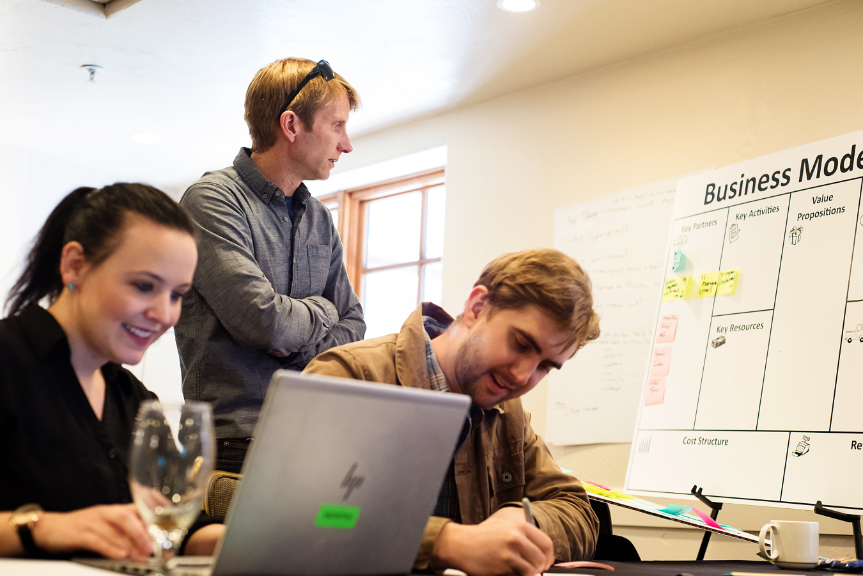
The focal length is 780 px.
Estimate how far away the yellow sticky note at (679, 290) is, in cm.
286.0
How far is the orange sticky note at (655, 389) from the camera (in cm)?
280.1
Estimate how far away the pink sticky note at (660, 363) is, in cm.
282.8
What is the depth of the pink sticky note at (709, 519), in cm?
203.4
